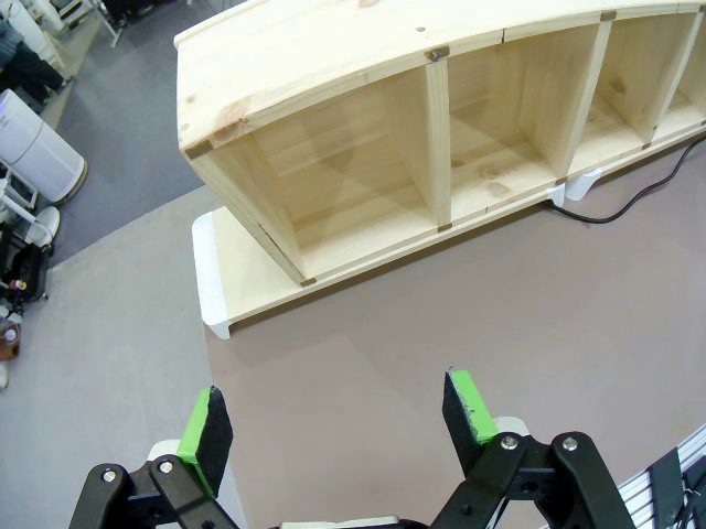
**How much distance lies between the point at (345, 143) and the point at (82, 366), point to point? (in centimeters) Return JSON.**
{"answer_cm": 189.1}

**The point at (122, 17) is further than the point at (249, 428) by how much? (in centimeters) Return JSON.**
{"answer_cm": 270.8}

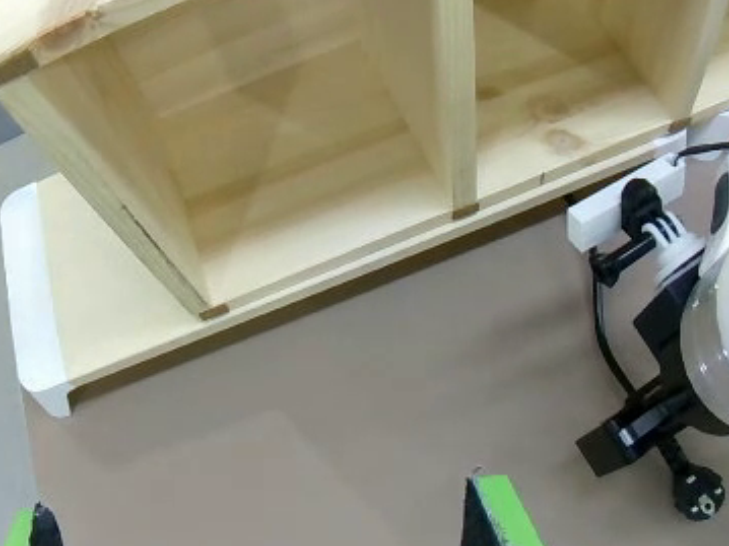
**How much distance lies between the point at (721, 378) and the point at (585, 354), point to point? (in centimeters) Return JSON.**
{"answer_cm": 23.3}

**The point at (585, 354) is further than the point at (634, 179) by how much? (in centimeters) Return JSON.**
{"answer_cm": 14.9}

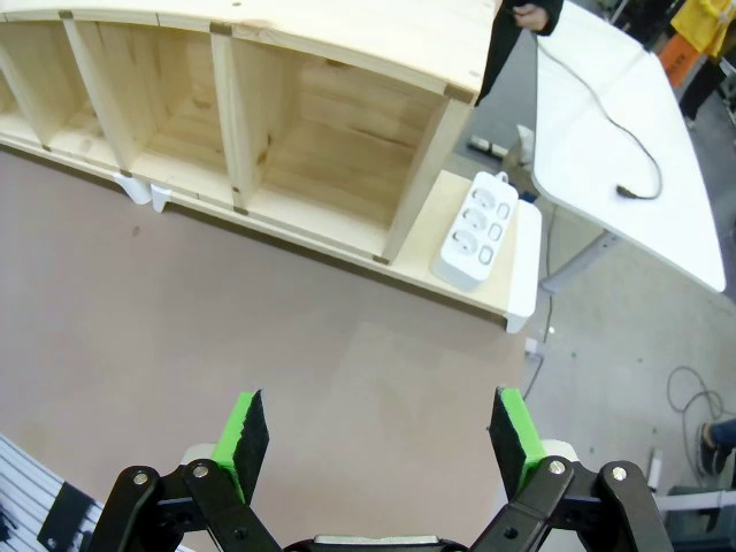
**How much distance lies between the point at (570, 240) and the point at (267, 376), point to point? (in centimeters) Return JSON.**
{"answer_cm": 176.4}

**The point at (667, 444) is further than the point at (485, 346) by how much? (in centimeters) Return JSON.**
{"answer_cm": 96.7}

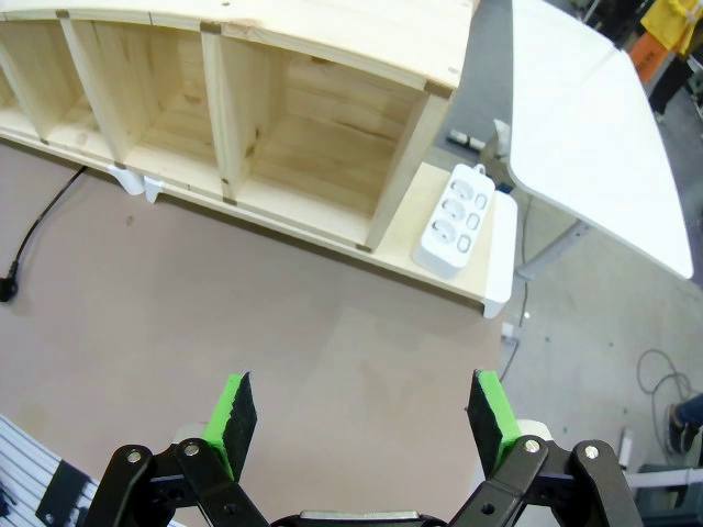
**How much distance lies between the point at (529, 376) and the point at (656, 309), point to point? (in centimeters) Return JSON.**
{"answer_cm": 109.2}

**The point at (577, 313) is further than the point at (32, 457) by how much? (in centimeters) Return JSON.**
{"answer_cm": 123.9}

